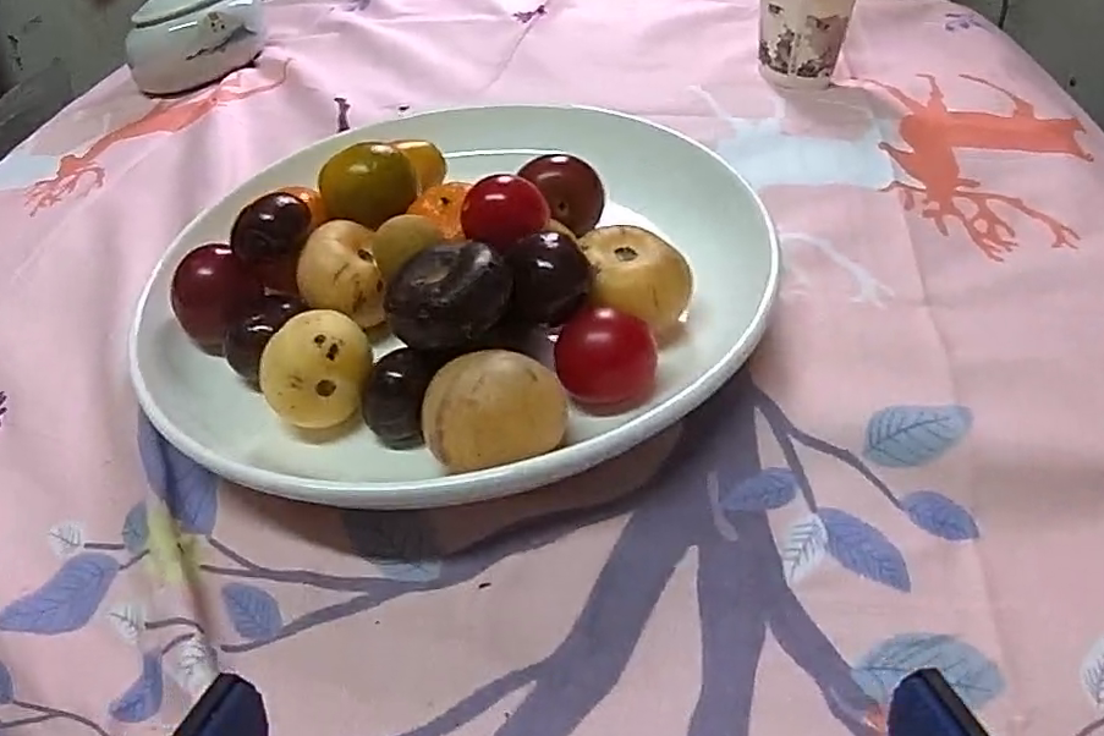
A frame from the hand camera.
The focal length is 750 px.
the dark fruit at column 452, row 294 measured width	3.9 centimetres
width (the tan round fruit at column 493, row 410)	4.2 centimetres
